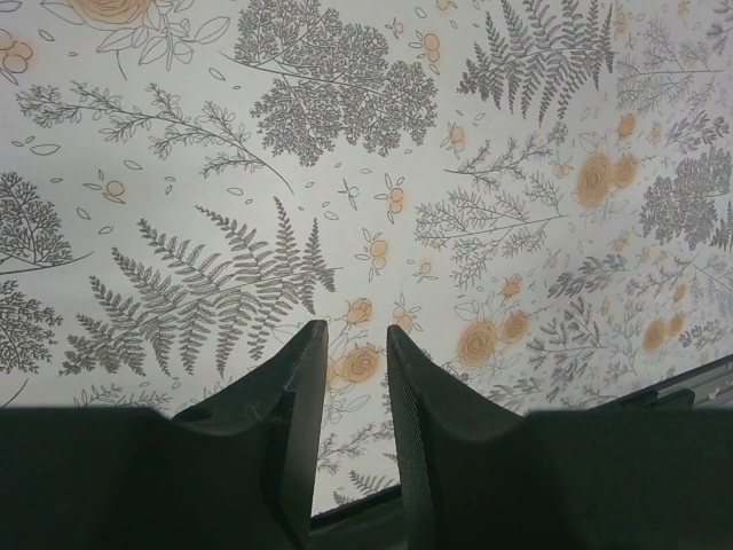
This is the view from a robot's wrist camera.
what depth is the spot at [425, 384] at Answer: 9.2 cm.
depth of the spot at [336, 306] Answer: 29.4 cm.
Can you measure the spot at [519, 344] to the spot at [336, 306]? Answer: 18.4 cm.
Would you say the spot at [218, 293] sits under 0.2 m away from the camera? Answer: No.
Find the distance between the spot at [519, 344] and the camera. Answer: 38.7 cm.
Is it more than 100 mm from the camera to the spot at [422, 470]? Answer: No.
